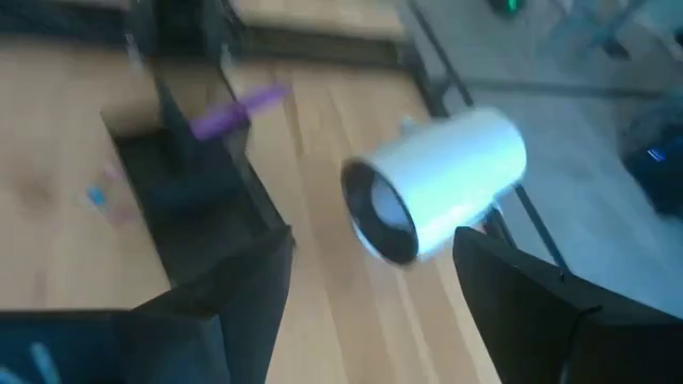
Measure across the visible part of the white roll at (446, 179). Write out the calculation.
True size ~ 17.9 cm
Edge pixels: (353, 224), (524, 143)
Size in the image = sqrt((524 - 353)**2 + (224 - 143)**2) = 189 px
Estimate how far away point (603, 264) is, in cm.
173.9
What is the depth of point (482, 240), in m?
0.092
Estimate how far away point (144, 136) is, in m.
0.372
